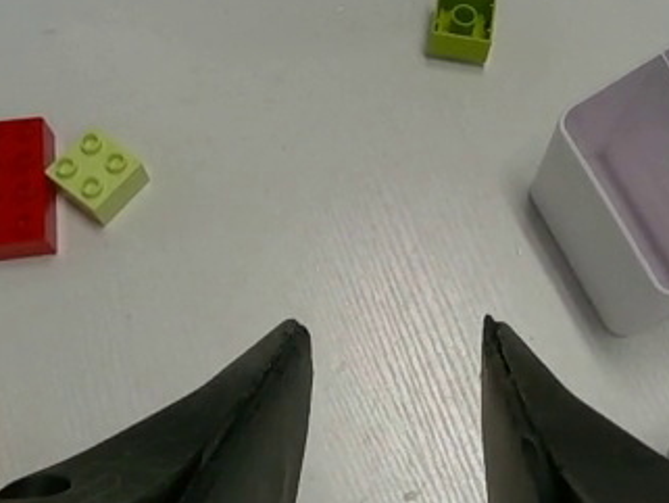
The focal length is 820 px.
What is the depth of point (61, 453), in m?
0.350
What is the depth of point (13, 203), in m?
0.368
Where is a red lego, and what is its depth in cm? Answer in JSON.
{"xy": [15, 218], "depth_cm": 36.5}
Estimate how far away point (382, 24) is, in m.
0.446
